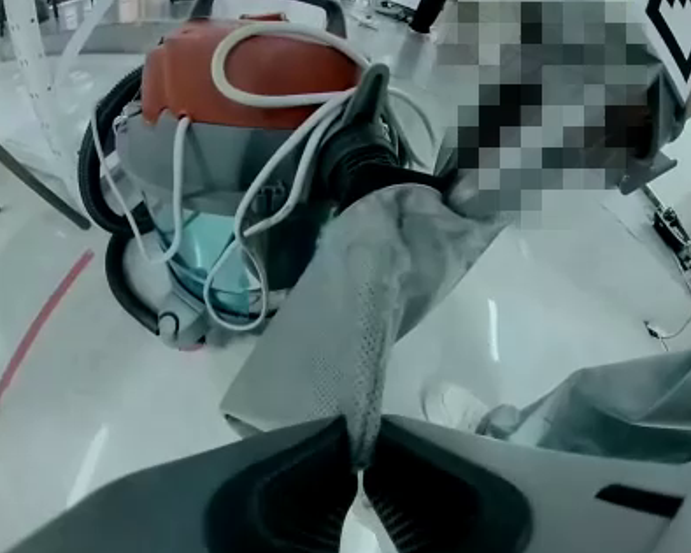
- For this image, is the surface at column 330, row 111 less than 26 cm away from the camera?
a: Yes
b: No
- a
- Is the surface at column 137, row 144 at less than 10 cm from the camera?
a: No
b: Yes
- a
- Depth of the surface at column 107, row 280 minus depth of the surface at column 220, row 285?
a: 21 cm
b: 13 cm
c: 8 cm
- c
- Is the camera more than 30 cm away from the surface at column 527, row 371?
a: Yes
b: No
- a
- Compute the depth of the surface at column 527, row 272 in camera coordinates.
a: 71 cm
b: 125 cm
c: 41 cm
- a
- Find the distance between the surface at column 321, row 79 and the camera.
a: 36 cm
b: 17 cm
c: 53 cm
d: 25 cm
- b
